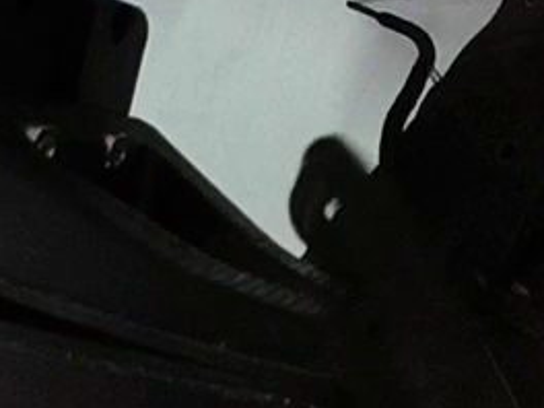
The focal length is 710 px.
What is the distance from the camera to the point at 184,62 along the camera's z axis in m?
0.288

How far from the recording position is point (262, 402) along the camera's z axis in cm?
8.9

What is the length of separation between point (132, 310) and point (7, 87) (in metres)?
0.056

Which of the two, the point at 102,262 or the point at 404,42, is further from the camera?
the point at 404,42

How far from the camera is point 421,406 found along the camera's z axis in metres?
0.096

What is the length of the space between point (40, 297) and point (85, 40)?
0.061m

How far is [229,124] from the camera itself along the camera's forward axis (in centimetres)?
27.5

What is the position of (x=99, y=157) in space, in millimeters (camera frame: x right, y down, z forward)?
(-29, -8, 117)

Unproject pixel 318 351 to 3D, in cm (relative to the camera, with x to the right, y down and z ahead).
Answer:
(0.6, 1.9, 8.9)

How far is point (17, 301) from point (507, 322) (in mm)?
69

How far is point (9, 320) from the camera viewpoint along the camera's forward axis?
0.290 feet

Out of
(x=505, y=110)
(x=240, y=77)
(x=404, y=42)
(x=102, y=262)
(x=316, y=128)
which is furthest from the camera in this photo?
(x=240, y=77)

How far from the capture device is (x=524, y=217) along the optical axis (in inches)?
4.07

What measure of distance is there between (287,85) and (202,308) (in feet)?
0.560

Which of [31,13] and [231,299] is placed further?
[31,13]

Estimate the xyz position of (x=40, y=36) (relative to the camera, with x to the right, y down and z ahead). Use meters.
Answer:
(-0.043, -0.031, 0.124)

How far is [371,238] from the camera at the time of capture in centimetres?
12.0

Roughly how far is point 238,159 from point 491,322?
0.600 feet

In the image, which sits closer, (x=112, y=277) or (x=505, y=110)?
(x=112, y=277)

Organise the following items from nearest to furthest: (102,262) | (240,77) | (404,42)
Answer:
(102,262) < (404,42) < (240,77)

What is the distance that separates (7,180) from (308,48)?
168 mm

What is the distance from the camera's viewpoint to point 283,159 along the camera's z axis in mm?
257

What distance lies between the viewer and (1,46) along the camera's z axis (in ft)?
0.382
